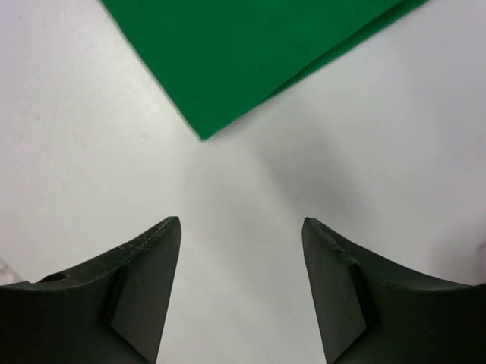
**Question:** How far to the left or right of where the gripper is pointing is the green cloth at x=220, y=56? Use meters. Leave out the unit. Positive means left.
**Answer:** 0.016

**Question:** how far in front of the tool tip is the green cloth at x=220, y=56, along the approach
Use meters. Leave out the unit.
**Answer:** 0.135

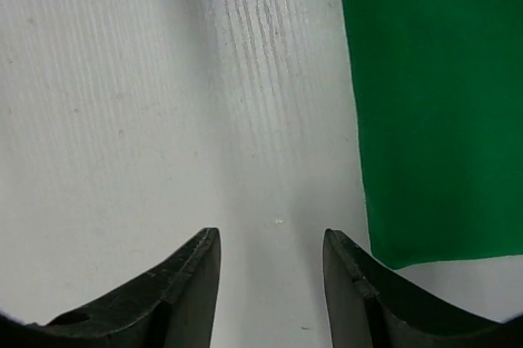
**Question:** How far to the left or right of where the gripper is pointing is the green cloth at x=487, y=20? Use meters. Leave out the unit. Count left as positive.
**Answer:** -0.076

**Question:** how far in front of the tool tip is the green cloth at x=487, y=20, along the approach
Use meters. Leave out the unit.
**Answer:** 0.060

